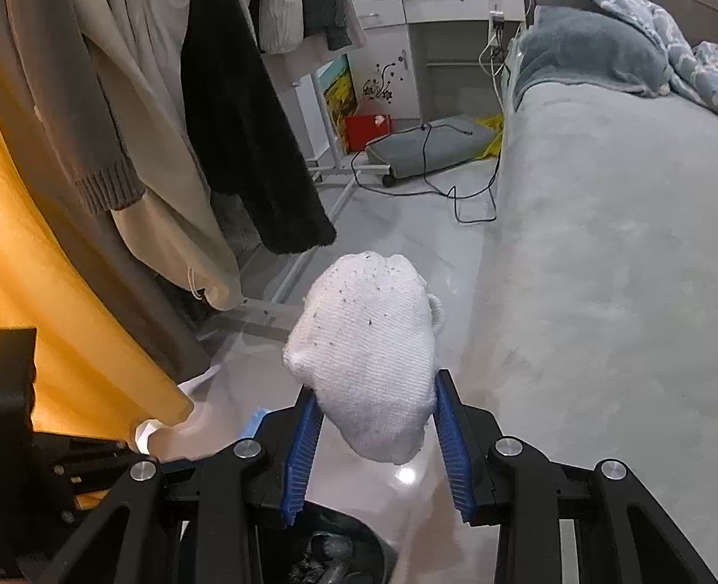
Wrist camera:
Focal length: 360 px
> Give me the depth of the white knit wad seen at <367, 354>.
9.7cm
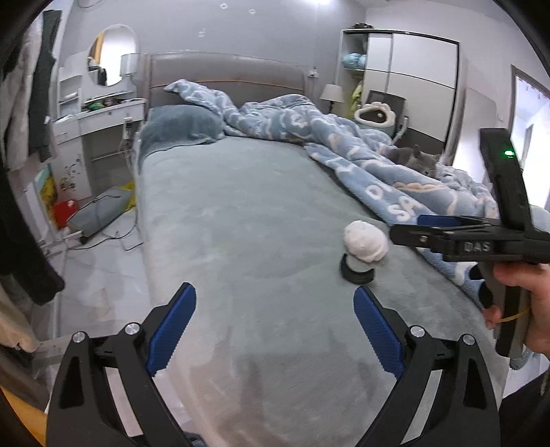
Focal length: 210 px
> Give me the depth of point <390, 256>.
30.3cm
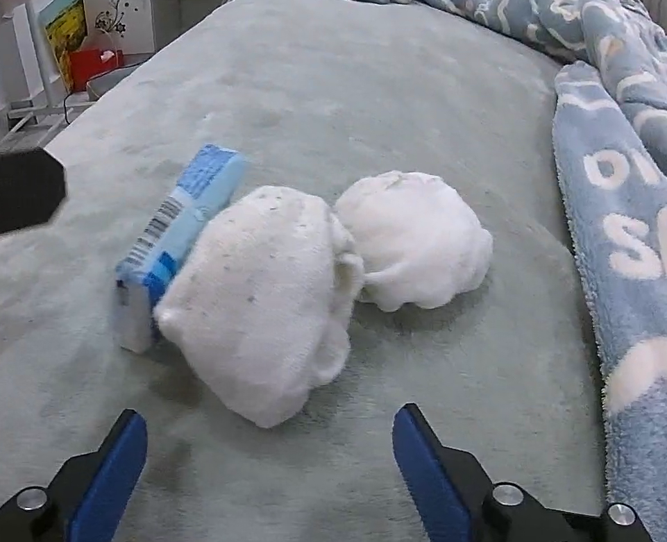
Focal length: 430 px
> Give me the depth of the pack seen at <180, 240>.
12.1cm
